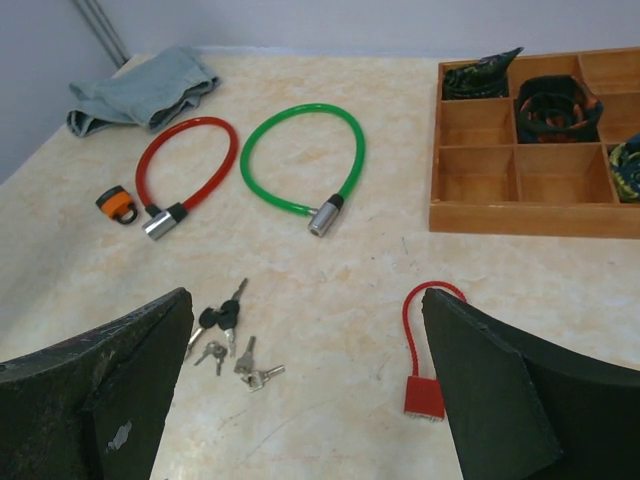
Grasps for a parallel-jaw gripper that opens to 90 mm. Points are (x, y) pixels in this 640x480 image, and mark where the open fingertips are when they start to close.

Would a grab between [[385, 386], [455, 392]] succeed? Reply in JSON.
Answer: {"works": true}

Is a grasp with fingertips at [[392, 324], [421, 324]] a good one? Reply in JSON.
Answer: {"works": false, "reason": "off_balance"}

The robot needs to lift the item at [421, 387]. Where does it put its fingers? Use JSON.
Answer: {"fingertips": [[399, 362], [430, 363]]}

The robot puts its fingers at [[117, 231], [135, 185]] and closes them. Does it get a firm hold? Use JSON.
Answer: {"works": false, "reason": "slips"}

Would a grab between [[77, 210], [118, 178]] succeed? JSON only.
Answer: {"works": false, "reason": "misses"}

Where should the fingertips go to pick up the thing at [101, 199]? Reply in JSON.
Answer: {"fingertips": [[109, 226], [131, 189]]}

